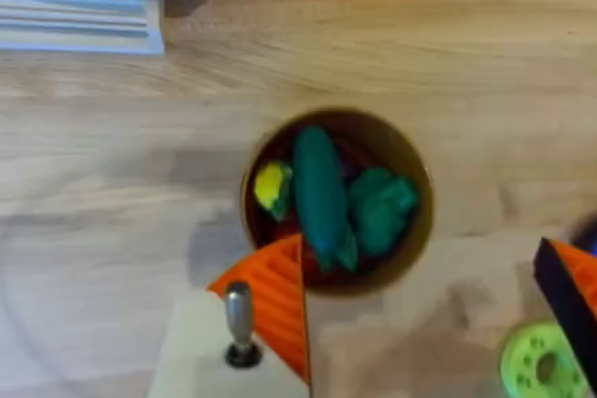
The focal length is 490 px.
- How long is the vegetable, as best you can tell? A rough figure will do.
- 10 cm.
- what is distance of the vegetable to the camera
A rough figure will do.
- 33 cm.
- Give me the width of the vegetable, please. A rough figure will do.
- 4 cm.
